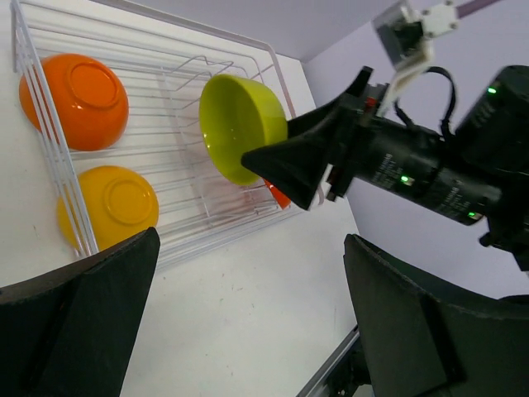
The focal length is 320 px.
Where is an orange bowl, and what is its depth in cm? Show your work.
Position in the image: (88, 94)
Edge pixels: (76, 55), (105, 146)
Span in the image = √((105 − 76)² + (146 − 55)²) = 96 px
True span ≈ 10.3 cm
Depth = focal length × true span ÷ span in the image = 320 × 10.3 ÷ 96 = 34.3 cm
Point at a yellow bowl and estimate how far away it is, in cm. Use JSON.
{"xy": [243, 119], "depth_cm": 35.8}
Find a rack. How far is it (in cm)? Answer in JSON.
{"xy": [164, 62], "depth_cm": 53.8}
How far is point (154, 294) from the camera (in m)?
0.425
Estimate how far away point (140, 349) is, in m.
0.394
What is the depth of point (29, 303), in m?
0.069
